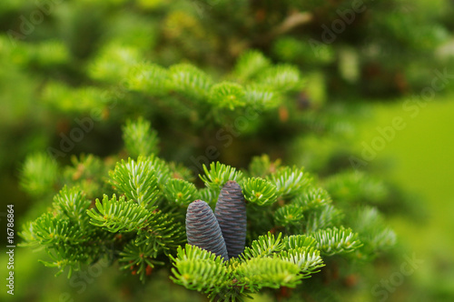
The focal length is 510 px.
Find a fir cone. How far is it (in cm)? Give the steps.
Pixel: (232, 217)
Edges: (229, 181), (235, 256)
Size in the image = √((235 - 229)² + (256 - 181)²) = 75 px
Physical size ≈ 6.0 cm
Distance = focal length · physical size / size in the image = 510 · 6.0 / 75 = 40.8 cm
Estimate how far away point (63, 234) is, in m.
0.406
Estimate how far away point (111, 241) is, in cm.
43.6
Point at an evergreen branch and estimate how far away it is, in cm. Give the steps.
Pixel: (267, 274)
Edges: (234, 274), (302, 275)
Size in the image = √((302 - 234)² + (275 - 274)²) = 68 px
Physical size ≈ 4.7 cm
Distance = focal length · physical size / size in the image = 510 · 4.7 / 68 = 35.2 cm
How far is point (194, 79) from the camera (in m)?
0.506
